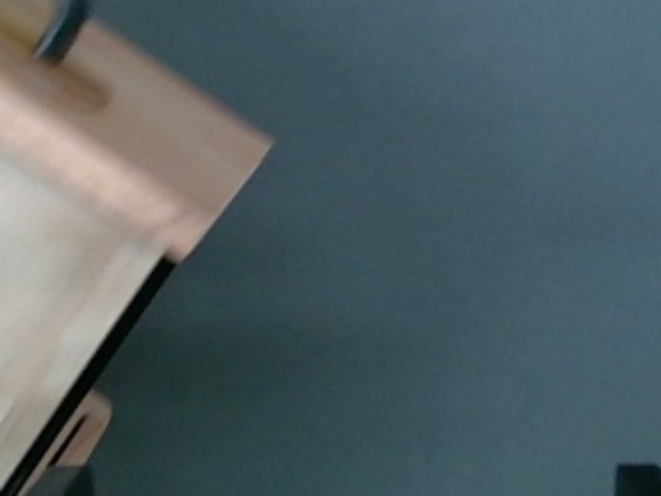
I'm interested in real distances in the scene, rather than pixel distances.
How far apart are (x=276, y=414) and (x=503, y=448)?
0.534 feet

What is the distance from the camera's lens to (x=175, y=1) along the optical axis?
0.543 meters

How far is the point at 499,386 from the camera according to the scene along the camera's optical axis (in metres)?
0.618

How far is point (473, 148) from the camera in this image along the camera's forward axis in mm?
562

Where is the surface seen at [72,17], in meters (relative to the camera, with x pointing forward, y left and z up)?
(0.267, 0.077, 0.070)

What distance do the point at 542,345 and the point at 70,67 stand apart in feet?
1.399

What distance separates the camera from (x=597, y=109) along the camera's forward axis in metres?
0.549

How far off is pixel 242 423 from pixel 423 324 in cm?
14.7

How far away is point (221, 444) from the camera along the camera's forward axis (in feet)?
2.115

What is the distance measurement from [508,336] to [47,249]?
36.8 cm

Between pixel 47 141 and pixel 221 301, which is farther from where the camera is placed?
pixel 221 301

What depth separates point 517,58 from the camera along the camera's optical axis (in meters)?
0.542

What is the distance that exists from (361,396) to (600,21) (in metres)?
0.299

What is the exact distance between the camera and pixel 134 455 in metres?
0.652

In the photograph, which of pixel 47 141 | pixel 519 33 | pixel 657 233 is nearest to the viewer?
pixel 47 141

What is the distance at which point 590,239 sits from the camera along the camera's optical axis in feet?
1.899

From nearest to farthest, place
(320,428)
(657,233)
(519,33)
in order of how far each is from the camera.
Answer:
(519,33) < (657,233) < (320,428)

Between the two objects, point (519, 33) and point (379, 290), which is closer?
point (519, 33)

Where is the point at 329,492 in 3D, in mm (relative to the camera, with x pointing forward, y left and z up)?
(653, 0, -175)

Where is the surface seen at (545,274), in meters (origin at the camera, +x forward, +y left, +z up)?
(0.588, -0.144, -0.017)

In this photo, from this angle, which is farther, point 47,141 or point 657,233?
point 657,233

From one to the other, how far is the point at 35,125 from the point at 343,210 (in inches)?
15.10

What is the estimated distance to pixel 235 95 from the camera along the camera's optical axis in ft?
1.837
